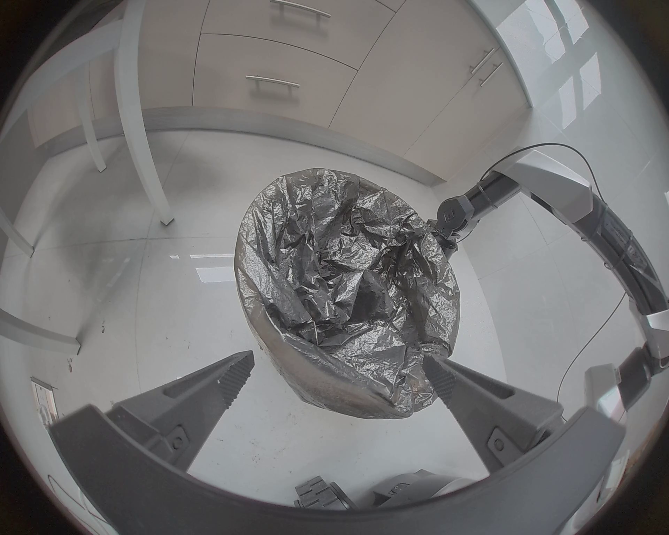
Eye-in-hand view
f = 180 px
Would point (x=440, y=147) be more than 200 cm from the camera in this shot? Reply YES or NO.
NO
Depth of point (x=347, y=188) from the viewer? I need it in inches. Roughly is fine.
8 in from the camera.
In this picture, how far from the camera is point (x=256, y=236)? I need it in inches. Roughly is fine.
It's 5 in away.
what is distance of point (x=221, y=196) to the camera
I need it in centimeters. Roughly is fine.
Roughly 38 cm.
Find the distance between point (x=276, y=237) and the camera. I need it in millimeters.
It's roughly 132 mm from the lens.
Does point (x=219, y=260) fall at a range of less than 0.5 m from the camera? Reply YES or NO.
YES
